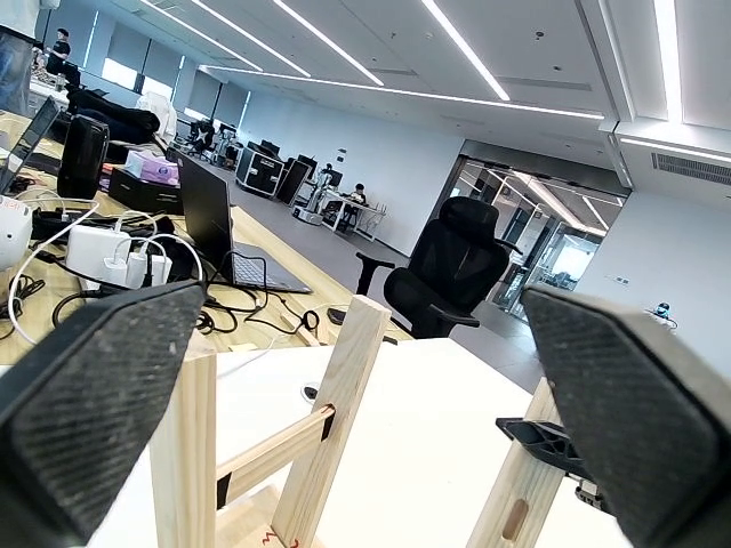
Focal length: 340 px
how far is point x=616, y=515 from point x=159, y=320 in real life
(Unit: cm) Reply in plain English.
The distance separating point x=159, y=320 and point x=616, y=515 is roughly 9.4 centimetres.
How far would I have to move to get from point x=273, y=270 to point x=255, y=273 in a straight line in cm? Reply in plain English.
The distance of point x=273, y=270 from point x=255, y=273 is about 10.7 centimetres.
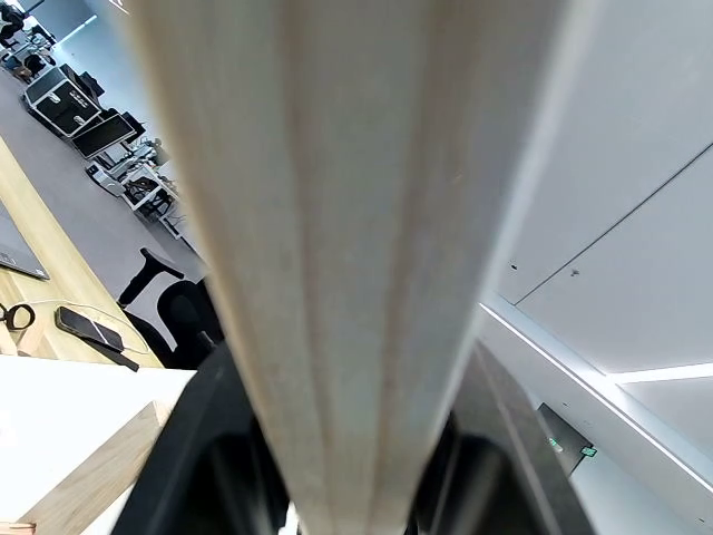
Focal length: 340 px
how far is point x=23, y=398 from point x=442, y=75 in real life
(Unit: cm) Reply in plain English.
The distance separating point x=442, y=75 and point x=23, y=398 is roughly 65.4 centimetres.
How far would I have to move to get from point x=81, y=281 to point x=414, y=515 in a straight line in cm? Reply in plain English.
The distance of point x=81, y=281 from point x=414, y=515 is about 108.1 centimetres.
